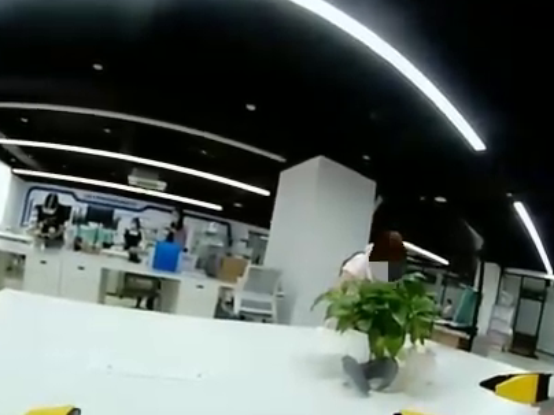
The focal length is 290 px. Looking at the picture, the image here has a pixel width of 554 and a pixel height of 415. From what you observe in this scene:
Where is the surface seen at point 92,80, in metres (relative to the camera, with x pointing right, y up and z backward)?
(-1.661, 1.334, -2.175)

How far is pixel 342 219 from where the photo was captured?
332.7 centimetres

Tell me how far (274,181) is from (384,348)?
426.4cm

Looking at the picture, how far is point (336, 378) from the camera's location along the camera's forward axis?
2.239ft

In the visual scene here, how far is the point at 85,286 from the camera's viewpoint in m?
2.028

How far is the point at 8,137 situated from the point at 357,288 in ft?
16.244

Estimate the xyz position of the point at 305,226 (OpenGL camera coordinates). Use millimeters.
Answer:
(318, -213, -3270)

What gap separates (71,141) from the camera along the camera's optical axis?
11.635ft

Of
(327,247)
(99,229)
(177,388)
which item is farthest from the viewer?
(99,229)

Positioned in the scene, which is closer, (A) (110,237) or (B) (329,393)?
(B) (329,393)

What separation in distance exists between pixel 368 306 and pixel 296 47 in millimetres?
1790

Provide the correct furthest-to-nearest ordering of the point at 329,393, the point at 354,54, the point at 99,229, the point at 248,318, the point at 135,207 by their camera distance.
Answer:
the point at 135,207 → the point at 99,229 → the point at 248,318 → the point at 354,54 → the point at 329,393

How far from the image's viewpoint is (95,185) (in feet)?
13.862

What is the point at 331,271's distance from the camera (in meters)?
3.127

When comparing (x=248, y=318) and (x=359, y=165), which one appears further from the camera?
(x=359, y=165)

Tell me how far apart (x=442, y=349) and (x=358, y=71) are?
1.919 m

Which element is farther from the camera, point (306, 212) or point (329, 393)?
point (306, 212)

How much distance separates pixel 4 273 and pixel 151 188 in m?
2.788

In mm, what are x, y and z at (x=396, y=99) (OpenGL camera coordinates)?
(996, 932, -2146)

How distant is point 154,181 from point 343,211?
303.2 cm

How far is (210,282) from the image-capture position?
2.656m

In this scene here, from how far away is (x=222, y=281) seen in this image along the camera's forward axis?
115.29 inches

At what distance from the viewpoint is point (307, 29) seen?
65.16 inches
